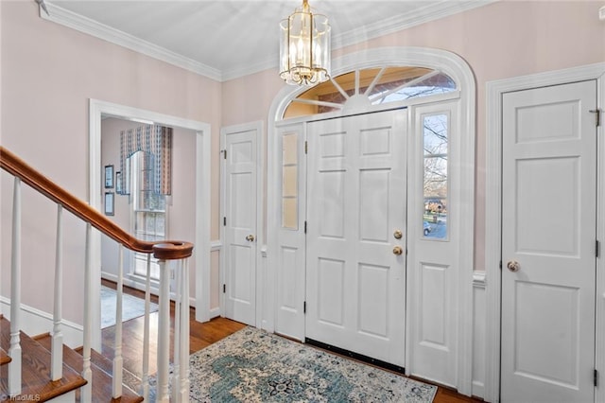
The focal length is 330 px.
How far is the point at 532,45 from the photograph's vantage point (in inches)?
82.0

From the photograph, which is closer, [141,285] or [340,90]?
[340,90]

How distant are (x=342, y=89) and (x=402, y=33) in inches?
24.8

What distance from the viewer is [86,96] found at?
2639 mm

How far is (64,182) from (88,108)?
24.6 inches

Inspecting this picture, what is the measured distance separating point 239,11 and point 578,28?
2.21 metres

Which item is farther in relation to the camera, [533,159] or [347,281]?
[347,281]

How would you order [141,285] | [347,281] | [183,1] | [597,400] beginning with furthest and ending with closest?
[141,285] → [347,281] → [183,1] → [597,400]

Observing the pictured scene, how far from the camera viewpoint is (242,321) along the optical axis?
3521mm

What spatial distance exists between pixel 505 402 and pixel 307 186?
2.15 m

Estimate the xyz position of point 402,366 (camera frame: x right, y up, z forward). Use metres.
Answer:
(0.78, -1.29, 2.56)

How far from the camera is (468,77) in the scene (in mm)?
2266

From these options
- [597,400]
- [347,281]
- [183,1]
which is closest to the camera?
[597,400]

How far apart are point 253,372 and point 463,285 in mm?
1700

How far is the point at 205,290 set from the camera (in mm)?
3578

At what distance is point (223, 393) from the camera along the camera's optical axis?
2.27 m

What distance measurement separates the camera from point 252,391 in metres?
2.30

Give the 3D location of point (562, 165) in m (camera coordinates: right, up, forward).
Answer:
(1.59, 0.22, 1.99)

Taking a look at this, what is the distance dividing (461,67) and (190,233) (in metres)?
3.47

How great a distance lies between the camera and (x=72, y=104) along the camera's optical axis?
8.40 ft

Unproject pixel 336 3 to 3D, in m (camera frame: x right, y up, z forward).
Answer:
(0.24, 1.41, 2.33)

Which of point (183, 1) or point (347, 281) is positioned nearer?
point (183, 1)

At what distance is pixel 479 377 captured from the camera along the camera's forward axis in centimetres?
224
